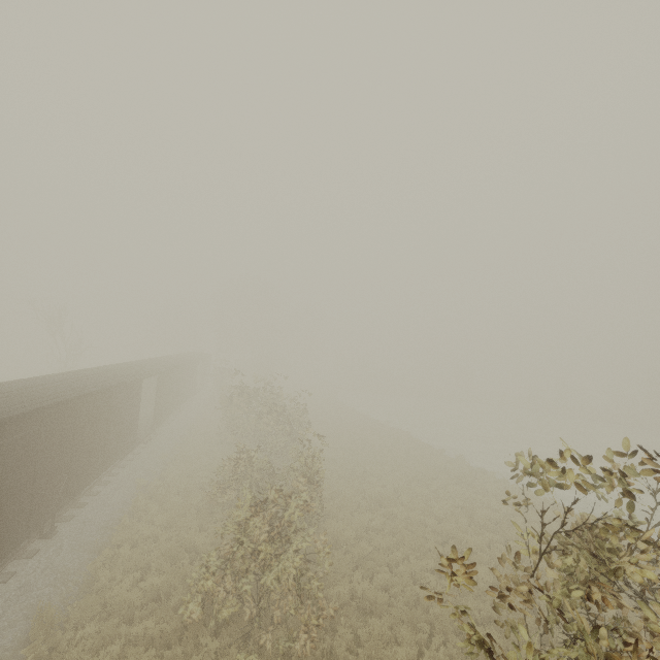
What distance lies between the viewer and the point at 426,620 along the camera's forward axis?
936 centimetres

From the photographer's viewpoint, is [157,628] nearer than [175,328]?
Yes

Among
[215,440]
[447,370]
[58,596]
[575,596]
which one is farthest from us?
[447,370]

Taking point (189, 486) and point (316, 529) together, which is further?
point (189, 486)

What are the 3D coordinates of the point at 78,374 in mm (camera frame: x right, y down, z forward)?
(-10790, 1928, 14180)

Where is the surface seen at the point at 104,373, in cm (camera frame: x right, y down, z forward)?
(-1057, 206, 1548)

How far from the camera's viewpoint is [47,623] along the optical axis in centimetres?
775

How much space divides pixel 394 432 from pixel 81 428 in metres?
24.2

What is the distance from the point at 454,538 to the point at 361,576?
478cm

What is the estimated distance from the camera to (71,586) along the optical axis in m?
9.41

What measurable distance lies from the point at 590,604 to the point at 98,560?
50.8 feet

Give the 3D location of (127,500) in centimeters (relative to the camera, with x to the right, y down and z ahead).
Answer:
(-871, 733, 1418)

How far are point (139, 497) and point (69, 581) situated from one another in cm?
479

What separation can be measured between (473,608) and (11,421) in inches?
536

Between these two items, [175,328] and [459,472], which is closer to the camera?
[459,472]

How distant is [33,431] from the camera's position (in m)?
8.94

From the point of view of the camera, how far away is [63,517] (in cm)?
1216

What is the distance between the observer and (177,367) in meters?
25.4

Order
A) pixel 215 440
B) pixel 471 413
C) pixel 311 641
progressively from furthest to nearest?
pixel 471 413, pixel 215 440, pixel 311 641

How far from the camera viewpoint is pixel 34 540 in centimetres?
1072
